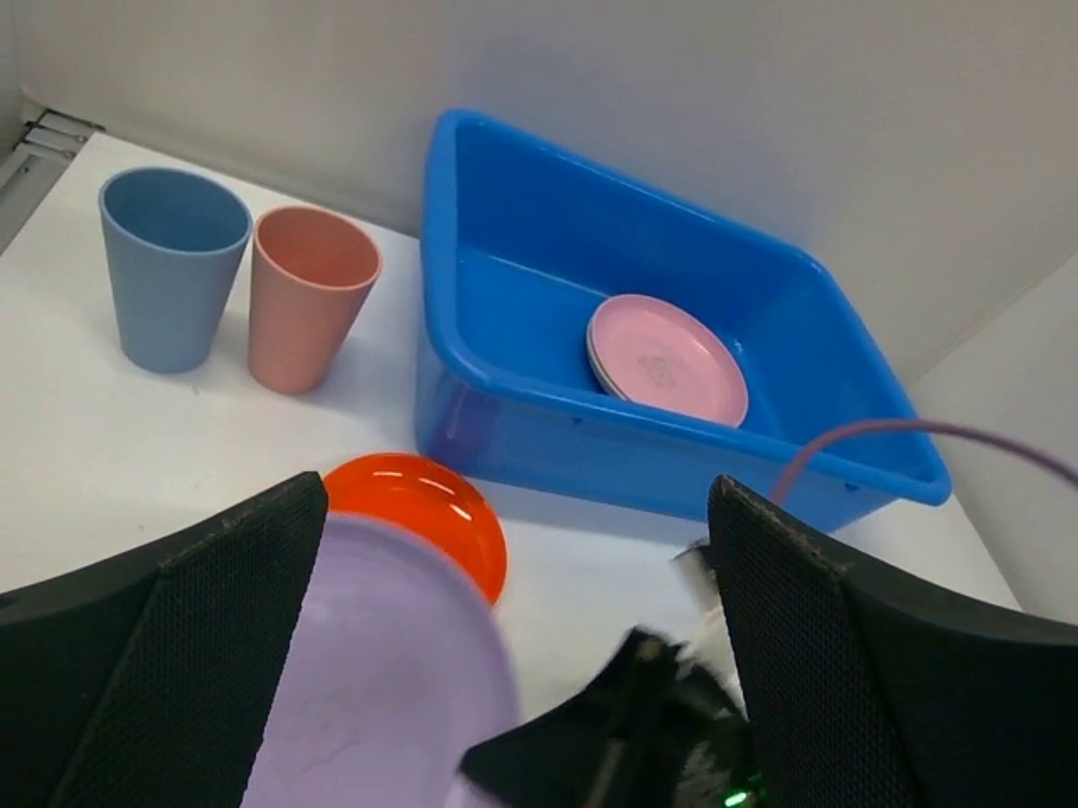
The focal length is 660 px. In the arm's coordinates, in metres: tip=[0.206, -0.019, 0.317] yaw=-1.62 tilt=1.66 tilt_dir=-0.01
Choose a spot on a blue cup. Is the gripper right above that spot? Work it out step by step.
Blue cup: at (177, 228)
Going straight down, the gripper lands: below the picture
Gap right in the picture ≈ -0.172 m
Gap up in the picture ≈ 0.318 m
Picture right, in the arm's axes = (cos(yaw), sin(yaw)) = (cos(-1.62), sin(-1.62)) = (-0.049, -0.999)
Picture up, in the arm's axes = (-sin(yaw), cos(yaw)) = (0.999, -0.049)
Move = gap right × picture right + gap up × picture up = -0.172 × (-0.049, -0.999) + 0.318 × (0.999, -0.049) = (0.326, 0.156) m
Target = tip + move = (0.206, -0.019) + (0.326, 0.156) = (0.532, 0.137) m
Length of the move = √(0.326² + 0.156²) = 0.361 m
Lined up (within 0.02 m)? 0.361 ≥ 0.02, so no
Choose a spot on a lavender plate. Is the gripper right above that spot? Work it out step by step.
Lavender plate: at (398, 680)
Going straight down, the gripper lands: below the picture
Gap right in the picture ≈ 0.038 m
Gap up in the picture ≈ 0.052 m
Picture right, in the arm's axes = (cos(yaw), sin(yaw)) = (cos(-1.62), sin(-1.62)) = (-0.049, -0.999)
Picture up, in the arm's axes = (-sin(yaw), cos(yaw)) = (0.999, -0.049)
Move = gap right × picture right + gap up × picture up = 0.038 × (-0.049, -0.999) + 0.052 × (0.999, -0.049) = (0.050, -0.041) m
Target = tip + move = (0.206, -0.019) + (0.050, -0.041) = (0.256, -0.060) m
Length of the move = √(0.050² + (-0.041)²) = 0.065 m
Lined up (within 0.02 m)? 0.065 ≥ 0.02, so no
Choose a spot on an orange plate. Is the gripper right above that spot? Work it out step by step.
Orange plate: at (401, 489)
Going straight down, the gripper lands: below the picture
Gap right in the picture ≈ 0.032 m
Gap up in the picture ≈ 0.218 m
Picture right, in the arm's axes = (cos(yaw), sin(yaw)) = (cos(-1.62), sin(-1.62)) = (-0.049, -0.999)
Picture up, in the arm's axes = (-sin(yaw), cos(yaw)) = (0.999, -0.049)
Move = gap right × picture right + gap up × picture up = 0.032 × (-0.049, -0.999) + 0.218 × (0.999, -0.049) = (0.216, -0.043) m
Target = tip + move = (0.206, -0.019) + (0.216, -0.043) = (0.422, -0.062) m
Length of the move = √(0.216² + (-0.043)²) = 0.220 m
Lined up (within 0.02 m)? 0.220 ≥ 0.02, so no
